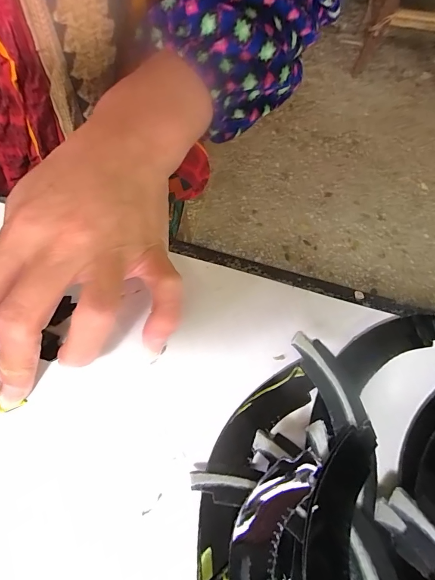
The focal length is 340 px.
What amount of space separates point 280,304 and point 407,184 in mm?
1161

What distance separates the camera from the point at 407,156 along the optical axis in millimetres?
1155

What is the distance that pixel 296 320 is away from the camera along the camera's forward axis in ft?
0.585

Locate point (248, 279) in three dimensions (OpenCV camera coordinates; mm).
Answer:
(17, -6, 187)

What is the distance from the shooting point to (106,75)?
0.231 meters

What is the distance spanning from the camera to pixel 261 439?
0.512 feet

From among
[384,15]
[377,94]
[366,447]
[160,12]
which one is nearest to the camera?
[366,447]

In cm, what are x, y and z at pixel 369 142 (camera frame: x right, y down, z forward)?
(52.1, -50.4, 117.9)

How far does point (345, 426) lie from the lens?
156mm

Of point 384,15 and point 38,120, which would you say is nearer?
point 38,120

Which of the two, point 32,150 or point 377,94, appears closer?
point 32,150

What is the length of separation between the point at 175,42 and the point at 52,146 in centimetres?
12.4

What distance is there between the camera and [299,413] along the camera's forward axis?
16.4cm

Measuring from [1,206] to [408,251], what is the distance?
107.9 cm

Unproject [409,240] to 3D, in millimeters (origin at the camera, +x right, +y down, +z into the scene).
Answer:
(580, -150, 1039)

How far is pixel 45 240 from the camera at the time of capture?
0.148m

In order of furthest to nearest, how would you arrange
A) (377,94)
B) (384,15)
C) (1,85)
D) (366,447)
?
(377,94)
(384,15)
(1,85)
(366,447)

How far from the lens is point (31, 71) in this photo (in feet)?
0.695

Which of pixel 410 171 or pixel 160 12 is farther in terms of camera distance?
pixel 410 171

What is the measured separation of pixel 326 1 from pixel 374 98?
1.236 m

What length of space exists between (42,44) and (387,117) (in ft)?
4.369

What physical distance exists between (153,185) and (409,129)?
4.372 ft

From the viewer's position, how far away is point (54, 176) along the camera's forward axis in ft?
0.525
